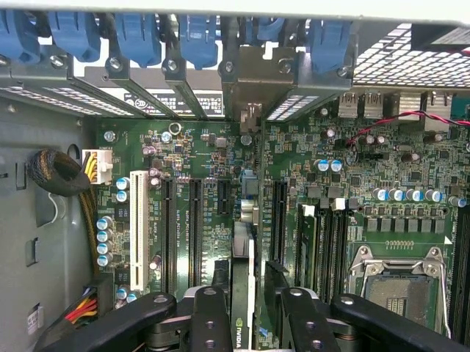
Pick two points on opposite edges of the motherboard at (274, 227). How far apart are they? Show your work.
Physical span ≈ 27.1 cm
Opposite edges: (98, 239), (457, 216)
Span in pixels = sqrt((457 - 98)^2 + (239 - 216)^2) = 360 px
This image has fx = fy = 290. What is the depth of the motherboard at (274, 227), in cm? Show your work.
Depth = focal length * physical span / span in pixels = 290 * 27.1 / 360 = 21.8 cm
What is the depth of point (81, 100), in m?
0.146
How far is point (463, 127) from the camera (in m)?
0.215
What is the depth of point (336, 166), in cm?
20.9
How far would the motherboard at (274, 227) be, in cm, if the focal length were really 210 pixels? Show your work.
Depth = focal length * physical span / span in pixels = 210 * 27.1 / 360 = 15.8 cm
